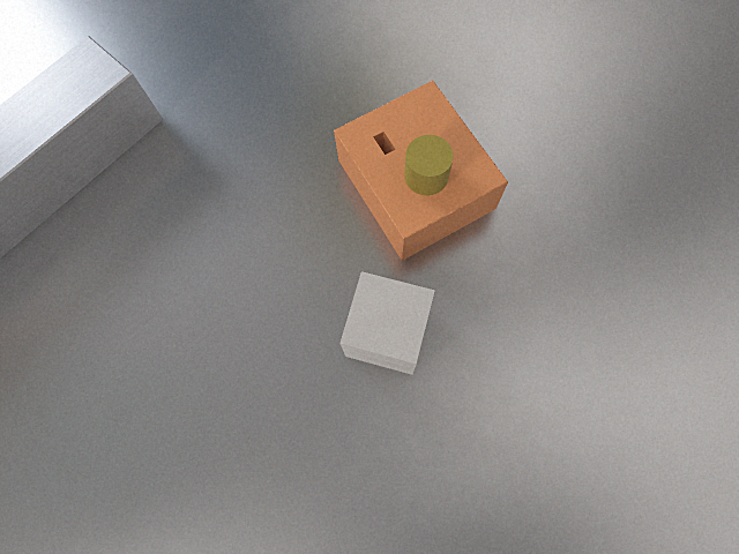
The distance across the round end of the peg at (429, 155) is 2cm.
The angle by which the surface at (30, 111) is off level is 0°.
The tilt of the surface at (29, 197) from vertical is 0°.
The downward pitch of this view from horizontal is 72°.
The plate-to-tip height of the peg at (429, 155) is 2cm.
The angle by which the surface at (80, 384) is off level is 0°.
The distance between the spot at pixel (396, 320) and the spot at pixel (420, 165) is 7cm.
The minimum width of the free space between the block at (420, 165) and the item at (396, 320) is 2cm.
